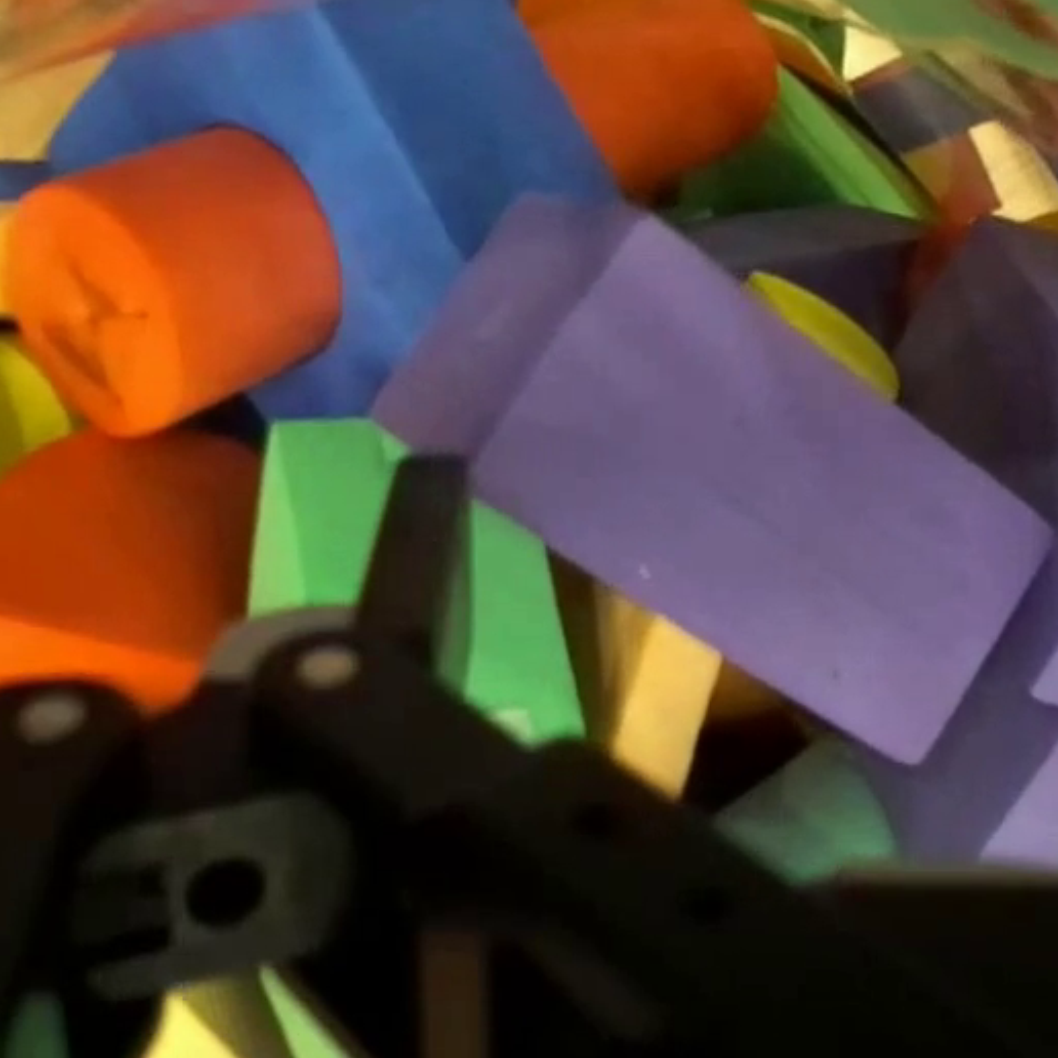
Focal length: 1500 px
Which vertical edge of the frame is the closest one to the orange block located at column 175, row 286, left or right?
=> Left.
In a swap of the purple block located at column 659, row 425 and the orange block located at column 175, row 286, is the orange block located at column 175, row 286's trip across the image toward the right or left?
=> Right.
